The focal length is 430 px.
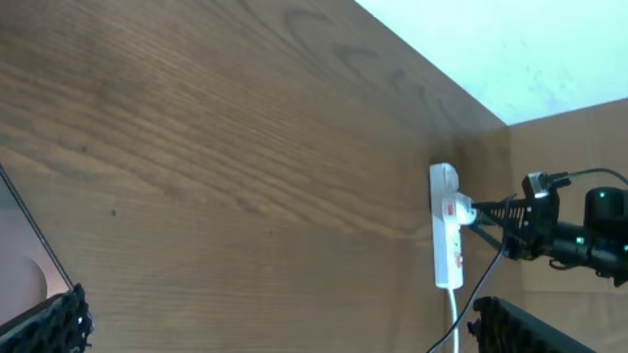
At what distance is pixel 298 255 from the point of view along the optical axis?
47.7 centimetres

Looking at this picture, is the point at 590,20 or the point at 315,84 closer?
the point at 315,84

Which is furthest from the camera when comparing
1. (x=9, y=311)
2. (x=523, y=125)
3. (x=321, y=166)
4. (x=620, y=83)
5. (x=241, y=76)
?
(x=523, y=125)

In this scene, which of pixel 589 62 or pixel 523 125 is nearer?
pixel 589 62

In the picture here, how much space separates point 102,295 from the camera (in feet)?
1.026

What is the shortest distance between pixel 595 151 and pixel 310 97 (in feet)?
2.564

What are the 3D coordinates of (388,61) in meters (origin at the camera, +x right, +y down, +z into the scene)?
(0.121, -0.190, 0.703)

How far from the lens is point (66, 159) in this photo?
306 millimetres

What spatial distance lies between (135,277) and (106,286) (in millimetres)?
24

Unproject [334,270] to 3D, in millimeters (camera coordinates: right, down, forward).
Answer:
(24, 114, 520)

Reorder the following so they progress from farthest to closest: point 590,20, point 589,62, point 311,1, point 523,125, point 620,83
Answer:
point 523,125, point 620,83, point 589,62, point 590,20, point 311,1

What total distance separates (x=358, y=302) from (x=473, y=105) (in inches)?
24.22

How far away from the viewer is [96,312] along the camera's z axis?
1.007 feet

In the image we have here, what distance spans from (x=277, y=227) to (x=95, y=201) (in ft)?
0.635

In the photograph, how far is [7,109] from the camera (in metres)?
0.282

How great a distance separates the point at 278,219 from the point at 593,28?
0.640 m

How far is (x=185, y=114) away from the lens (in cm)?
39.2

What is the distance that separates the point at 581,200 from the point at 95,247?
3.320 feet

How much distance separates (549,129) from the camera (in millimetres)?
1061

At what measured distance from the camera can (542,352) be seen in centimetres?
7.6

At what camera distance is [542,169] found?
1.053 metres

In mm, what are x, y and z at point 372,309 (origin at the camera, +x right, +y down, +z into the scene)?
(76, 174, 566)
